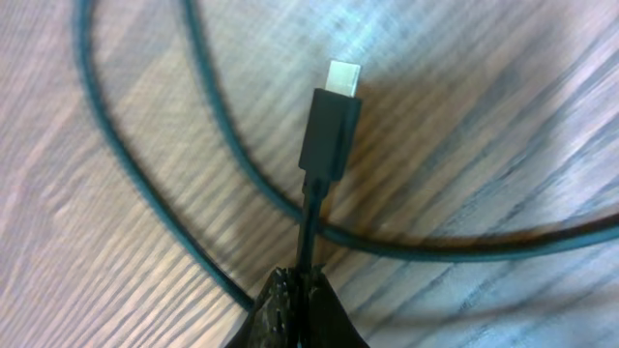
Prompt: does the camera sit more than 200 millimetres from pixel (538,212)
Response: No.

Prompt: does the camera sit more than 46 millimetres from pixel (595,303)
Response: Yes.

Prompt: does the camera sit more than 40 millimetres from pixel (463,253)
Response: Yes.

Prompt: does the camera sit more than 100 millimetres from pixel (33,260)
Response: Yes.

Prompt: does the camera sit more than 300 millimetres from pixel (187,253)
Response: No.

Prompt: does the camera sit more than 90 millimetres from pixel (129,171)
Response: Yes.

